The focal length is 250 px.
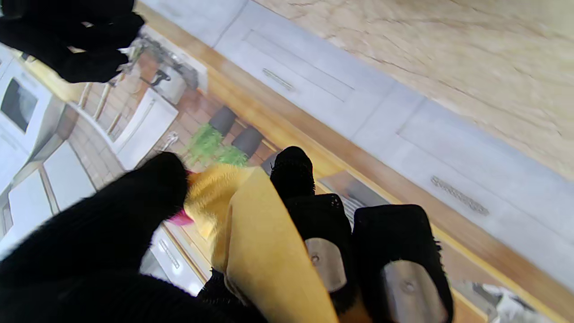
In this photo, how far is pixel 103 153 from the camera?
0.60 metres

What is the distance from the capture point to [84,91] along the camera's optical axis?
25.03 inches

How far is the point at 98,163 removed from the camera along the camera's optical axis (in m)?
0.60

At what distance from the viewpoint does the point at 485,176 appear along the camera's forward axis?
1.083 feet

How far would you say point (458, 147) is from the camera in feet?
1.14

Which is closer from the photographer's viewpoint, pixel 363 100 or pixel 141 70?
pixel 363 100

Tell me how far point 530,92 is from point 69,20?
1.307 feet

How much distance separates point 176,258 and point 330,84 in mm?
411

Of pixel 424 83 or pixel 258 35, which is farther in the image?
pixel 258 35

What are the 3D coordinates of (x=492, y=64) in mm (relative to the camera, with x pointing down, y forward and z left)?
(-96, 220, -193)

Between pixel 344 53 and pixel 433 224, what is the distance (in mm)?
300

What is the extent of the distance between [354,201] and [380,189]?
1.69 inches

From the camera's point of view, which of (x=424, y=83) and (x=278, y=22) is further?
(x=278, y=22)

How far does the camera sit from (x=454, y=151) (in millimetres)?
348

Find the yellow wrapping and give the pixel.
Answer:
[255, 242]

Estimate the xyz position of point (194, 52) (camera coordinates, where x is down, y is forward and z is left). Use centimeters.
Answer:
(-25.4, 53.0, 18.7)

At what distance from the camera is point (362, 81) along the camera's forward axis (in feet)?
1.34

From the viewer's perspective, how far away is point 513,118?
265mm
